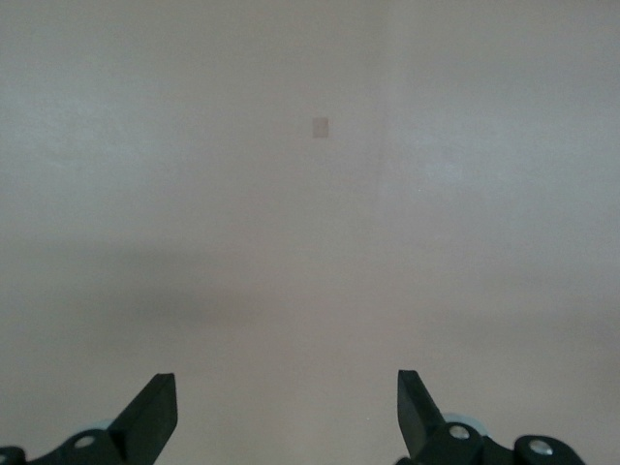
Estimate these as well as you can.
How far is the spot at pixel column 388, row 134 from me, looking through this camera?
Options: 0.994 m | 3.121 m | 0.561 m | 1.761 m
0.561 m
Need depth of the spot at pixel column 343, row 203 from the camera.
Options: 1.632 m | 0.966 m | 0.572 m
0.572 m
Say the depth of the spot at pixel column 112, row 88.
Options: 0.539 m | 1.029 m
0.539 m
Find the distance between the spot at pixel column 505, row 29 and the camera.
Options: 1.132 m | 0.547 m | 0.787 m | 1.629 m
0.547 m
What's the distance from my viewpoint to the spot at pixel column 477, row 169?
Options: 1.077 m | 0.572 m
0.572 m
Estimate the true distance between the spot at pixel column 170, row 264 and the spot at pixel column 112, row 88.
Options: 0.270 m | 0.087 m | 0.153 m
0.270 m
